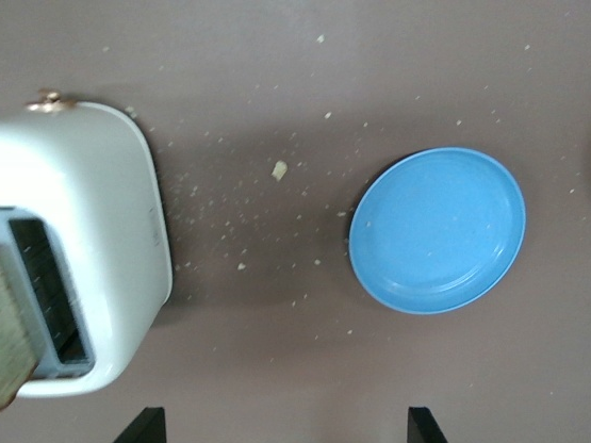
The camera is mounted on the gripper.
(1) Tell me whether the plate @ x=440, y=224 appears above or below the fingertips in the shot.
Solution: above
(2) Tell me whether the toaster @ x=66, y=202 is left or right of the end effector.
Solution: left
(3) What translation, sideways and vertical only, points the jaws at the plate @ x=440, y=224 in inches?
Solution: right: 6.0 inches / up: 3.0 inches
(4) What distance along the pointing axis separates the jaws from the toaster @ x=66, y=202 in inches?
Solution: around 4.9 inches
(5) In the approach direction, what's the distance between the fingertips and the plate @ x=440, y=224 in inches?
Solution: around 12.3 inches
